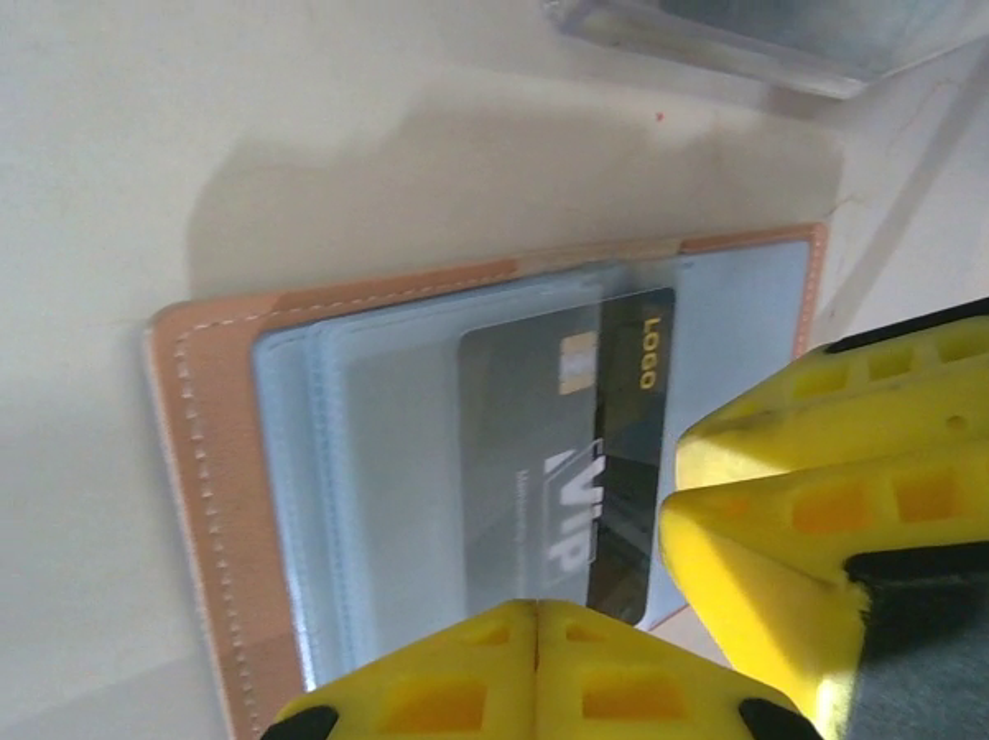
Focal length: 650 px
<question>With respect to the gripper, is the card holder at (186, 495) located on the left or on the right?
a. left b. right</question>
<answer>a. left</answer>
